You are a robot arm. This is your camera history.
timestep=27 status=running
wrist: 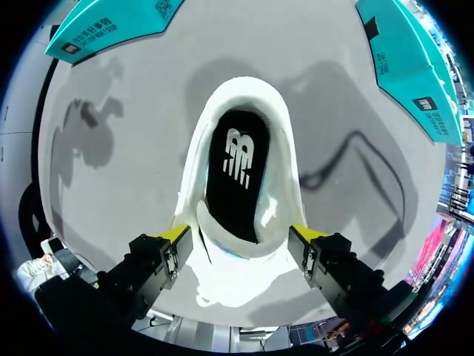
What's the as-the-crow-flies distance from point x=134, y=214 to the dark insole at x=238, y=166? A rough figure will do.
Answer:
196 millimeters.
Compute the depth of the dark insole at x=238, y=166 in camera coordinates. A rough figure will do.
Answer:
160 millimeters.
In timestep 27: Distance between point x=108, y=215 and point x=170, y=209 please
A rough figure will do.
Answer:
153 millimeters.
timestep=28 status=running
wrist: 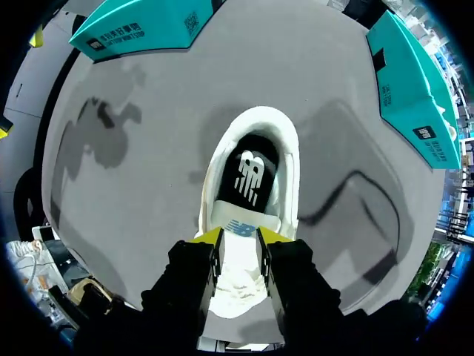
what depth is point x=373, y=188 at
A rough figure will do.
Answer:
210 millimeters.
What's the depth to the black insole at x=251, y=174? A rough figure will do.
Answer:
173 millimeters.
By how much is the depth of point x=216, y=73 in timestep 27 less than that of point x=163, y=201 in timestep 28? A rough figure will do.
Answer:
34 millimeters.
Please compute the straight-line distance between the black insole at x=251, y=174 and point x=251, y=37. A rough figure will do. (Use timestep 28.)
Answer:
255 millimeters.
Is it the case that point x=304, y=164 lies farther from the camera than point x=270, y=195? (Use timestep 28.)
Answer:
Yes.
